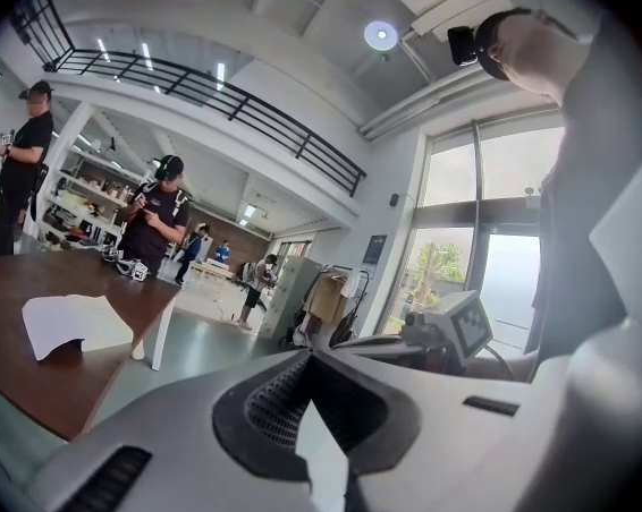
Of the spot at [391, 203] and the spot at [186, 366], the camera is closer to the spot at [186, 366].
As far as I can tell, the spot at [398, 353] is 0.16 m from the camera.
Of the spot at [380, 367] and the spot at [251, 240], the camera is farther from the spot at [251, 240].
The camera is separated from the spot at [327, 258] by 3.39 m.
